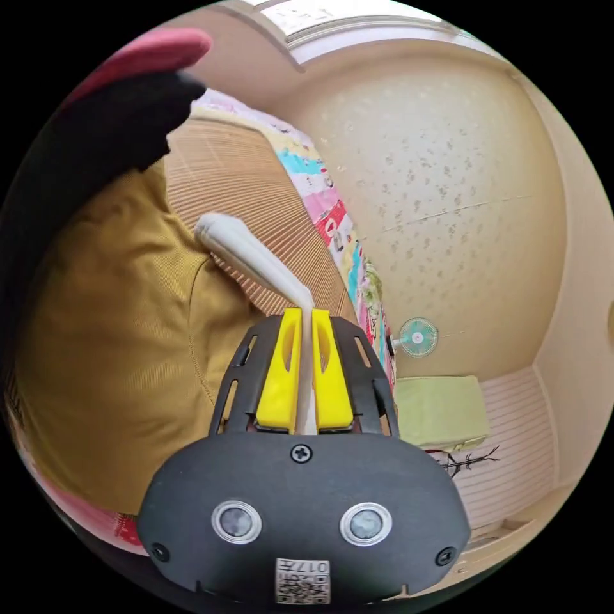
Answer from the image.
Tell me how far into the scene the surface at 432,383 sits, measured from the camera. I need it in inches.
74.9
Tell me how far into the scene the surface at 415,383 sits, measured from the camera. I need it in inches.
79.4
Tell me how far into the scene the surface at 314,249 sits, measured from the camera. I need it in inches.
25.6
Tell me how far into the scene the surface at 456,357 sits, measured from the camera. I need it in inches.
65.5
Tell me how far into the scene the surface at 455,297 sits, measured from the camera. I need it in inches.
51.5
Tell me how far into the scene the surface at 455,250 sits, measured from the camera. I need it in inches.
43.2
